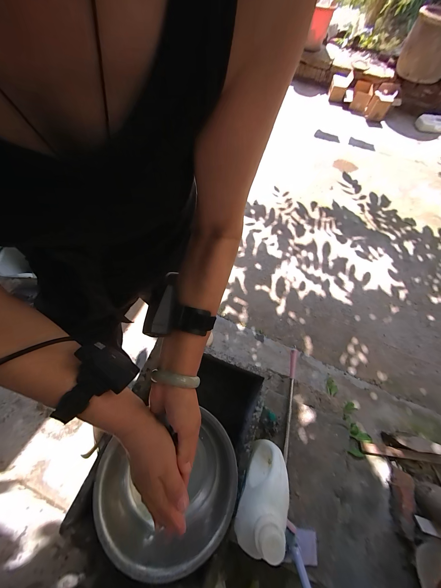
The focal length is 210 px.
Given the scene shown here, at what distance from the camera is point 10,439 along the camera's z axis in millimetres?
954

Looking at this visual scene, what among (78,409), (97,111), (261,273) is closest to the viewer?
(97,111)

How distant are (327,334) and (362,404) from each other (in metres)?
0.427

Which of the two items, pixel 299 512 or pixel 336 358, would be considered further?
pixel 336 358

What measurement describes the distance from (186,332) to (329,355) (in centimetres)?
133.1

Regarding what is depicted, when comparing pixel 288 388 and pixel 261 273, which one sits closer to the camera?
pixel 288 388

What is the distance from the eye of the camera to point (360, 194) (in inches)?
82.80

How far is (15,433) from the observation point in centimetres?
96.9

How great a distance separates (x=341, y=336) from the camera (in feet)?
4.720

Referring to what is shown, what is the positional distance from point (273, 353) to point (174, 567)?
0.954 m

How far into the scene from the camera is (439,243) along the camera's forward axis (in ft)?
6.273

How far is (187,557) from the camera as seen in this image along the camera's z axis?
1.825 feet

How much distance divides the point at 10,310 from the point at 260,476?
78.6cm

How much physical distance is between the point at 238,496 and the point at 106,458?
1.323 ft

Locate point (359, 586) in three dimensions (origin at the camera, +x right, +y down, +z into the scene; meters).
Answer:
(0.502, 1.058, 0.765)

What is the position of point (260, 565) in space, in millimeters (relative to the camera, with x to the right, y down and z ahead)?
(143, 978, 762)

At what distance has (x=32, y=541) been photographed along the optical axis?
0.662 metres

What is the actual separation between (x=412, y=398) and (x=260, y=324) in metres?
0.988

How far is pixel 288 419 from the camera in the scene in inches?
34.74

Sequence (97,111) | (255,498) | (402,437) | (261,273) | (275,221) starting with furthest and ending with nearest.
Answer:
(275,221) > (261,273) > (402,437) > (255,498) > (97,111)

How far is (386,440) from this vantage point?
1107 mm

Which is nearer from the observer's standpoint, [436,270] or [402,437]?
[402,437]

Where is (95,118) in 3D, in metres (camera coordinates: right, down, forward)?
(-0.094, -0.133, 0.160)
